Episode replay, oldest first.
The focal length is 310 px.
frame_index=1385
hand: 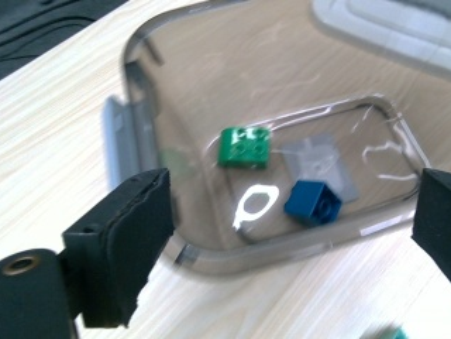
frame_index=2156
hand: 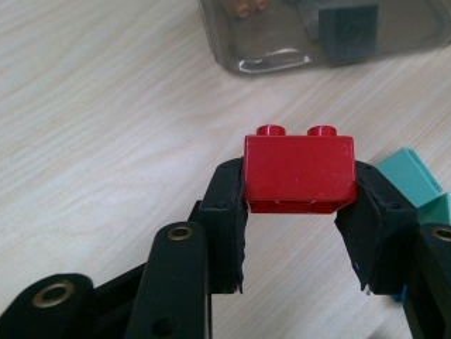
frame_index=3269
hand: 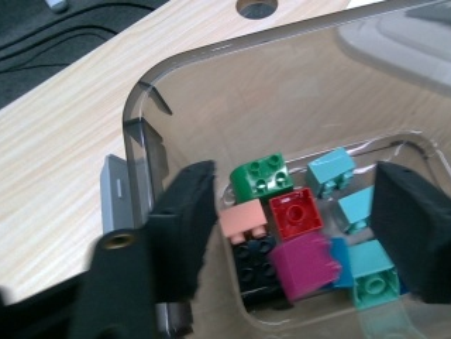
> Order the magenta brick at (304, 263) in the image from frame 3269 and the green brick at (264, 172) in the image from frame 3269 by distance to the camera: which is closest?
The magenta brick.
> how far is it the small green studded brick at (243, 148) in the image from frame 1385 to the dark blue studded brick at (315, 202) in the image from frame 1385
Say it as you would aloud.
Eight centimetres.
